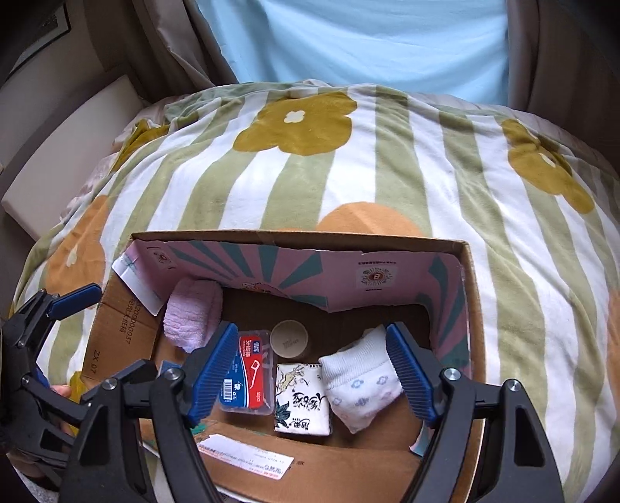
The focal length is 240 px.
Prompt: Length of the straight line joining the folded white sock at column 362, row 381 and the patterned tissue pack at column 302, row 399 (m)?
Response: ~0.05 meters

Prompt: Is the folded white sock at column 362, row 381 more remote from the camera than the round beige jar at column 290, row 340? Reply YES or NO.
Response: NO

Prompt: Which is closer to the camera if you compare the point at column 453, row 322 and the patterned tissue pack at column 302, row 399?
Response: The nearer one is the point at column 453, row 322.

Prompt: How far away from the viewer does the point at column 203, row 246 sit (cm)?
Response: 19 centimeters, roughly.

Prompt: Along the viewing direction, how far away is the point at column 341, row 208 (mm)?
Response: That's 287 millimeters.

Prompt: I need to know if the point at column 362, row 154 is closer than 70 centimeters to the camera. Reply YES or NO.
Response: YES

